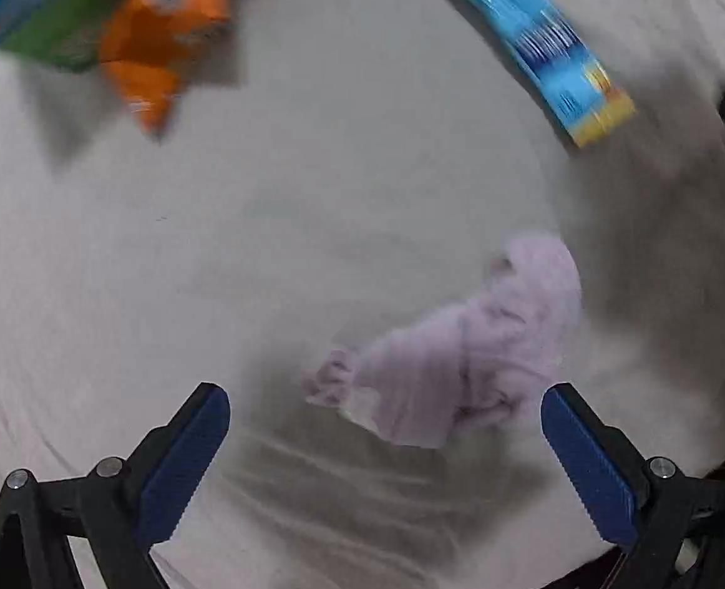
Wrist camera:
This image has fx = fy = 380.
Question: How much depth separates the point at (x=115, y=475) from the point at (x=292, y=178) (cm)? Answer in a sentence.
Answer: Along the optical axis, the point at (x=292, y=178) is offset behind the point at (x=115, y=475) by 8.4 centimetres.

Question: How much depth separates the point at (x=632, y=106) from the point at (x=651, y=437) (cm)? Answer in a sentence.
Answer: Along the optical axis, the point at (x=651, y=437) is offset behind the point at (x=632, y=106) by 3.1 centimetres.

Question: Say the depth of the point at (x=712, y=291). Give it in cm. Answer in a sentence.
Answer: Looking through the camera, the point at (x=712, y=291) is about 13.2 centimetres away.

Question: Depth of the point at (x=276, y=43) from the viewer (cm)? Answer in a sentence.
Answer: From the lens, the point at (x=276, y=43) is about 13.7 centimetres away.

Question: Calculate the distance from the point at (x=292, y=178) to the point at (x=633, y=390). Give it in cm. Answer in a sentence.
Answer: The segment joining the point at (x=292, y=178) and the point at (x=633, y=390) has a length of 18.4 centimetres.

